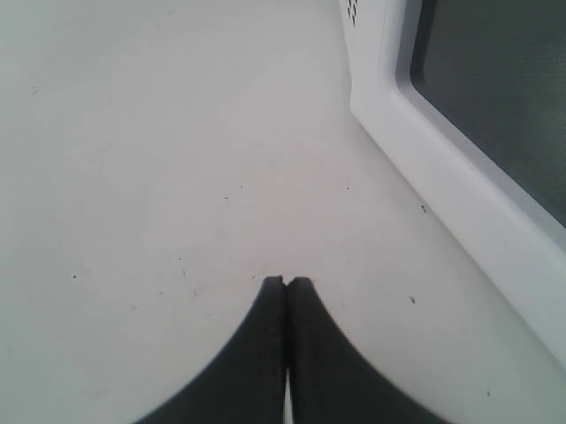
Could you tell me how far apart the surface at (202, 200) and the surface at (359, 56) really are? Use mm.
~152 mm
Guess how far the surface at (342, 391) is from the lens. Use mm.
Close to 67 mm.
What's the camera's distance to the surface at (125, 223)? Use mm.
I'd say 276 mm.
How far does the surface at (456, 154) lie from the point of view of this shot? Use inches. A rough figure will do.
Around 9 in.
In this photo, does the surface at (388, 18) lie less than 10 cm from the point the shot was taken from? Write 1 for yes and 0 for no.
0
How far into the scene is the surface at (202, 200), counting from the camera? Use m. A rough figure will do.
It's 0.29 m away.
